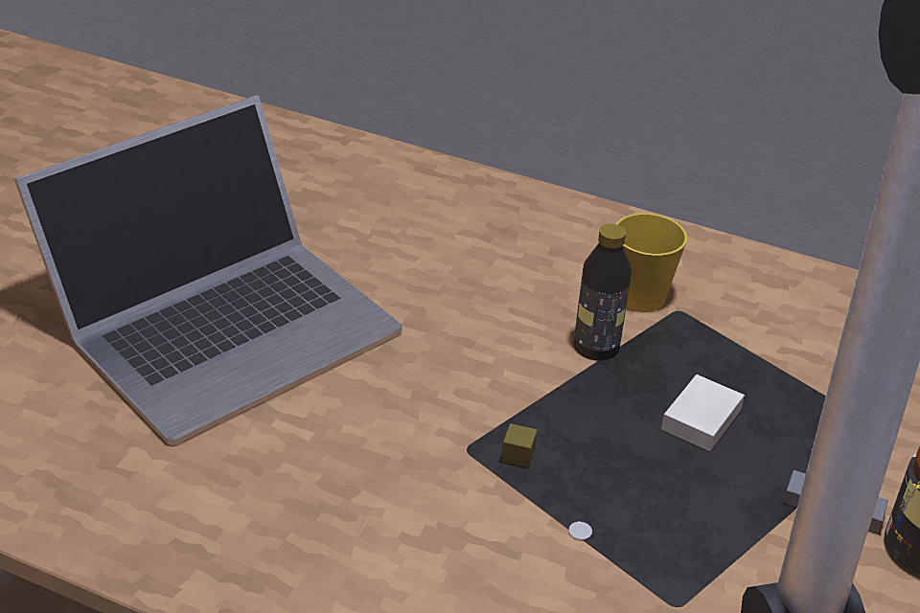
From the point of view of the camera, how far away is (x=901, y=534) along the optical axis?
132.2 centimetres

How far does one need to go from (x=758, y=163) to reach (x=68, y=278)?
1.998m

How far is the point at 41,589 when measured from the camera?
2039mm

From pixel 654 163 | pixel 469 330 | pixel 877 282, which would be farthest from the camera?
pixel 654 163

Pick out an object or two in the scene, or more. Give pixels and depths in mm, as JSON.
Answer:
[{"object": "cup", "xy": [652, 267], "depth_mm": 1596}, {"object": "laptop", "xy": [194, 271], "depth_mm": 1624}]

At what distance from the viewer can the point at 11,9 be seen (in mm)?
3583

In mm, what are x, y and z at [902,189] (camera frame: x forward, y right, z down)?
(881, 294, -78)

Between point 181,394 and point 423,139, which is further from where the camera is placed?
point 423,139

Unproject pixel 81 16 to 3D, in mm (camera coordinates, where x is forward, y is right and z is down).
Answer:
(3566, -1017, -780)

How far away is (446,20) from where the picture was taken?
3.648 m

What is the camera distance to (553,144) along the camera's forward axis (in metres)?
3.155

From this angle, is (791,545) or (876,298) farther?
(791,545)

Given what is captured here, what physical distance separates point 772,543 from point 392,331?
0.506m

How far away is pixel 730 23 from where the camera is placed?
371.5 cm

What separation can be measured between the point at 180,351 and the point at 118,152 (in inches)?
9.63

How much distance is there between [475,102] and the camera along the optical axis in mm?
3294

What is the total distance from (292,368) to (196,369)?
0.108m

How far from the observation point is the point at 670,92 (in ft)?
11.098
